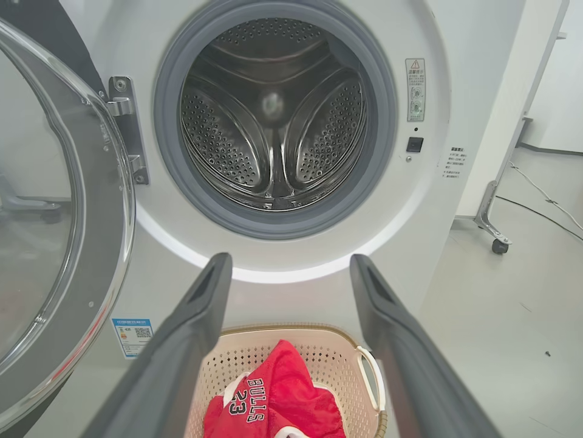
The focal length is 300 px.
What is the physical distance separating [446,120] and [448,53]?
0.080 m

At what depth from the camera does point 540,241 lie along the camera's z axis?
110.3cm

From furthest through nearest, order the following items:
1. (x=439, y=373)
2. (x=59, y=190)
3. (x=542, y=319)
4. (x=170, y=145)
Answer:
(x=542, y=319) > (x=170, y=145) > (x=59, y=190) > (x=439, y=373)

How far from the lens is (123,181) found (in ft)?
0.792

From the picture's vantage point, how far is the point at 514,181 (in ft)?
5.652

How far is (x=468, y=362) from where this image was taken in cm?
63.0

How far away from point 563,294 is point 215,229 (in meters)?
1.031

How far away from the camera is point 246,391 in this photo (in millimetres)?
411

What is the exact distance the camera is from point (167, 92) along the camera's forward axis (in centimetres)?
34.6

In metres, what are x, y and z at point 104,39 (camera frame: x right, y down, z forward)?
(-0.201, -0.194, 0.307)

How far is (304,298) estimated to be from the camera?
499 millimetres

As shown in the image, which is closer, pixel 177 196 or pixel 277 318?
pixel 177 196

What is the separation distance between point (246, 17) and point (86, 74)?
17.5 cm

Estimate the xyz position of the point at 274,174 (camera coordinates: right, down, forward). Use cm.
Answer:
(-4.2, -11.1, 74.6)

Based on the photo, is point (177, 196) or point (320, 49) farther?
point (320, 49)

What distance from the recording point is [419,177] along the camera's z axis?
424 millimetres

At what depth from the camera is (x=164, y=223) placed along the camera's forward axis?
16.90 inches

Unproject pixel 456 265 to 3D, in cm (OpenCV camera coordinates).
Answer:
(53.8, 15.3, 95.4)

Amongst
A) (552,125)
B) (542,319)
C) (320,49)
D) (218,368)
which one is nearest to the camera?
(218,368)

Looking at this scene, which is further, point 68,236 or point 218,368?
point 218,368

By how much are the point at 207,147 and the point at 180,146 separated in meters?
0.341

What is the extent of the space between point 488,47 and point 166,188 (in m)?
0.444

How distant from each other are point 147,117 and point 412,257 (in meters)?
0.432
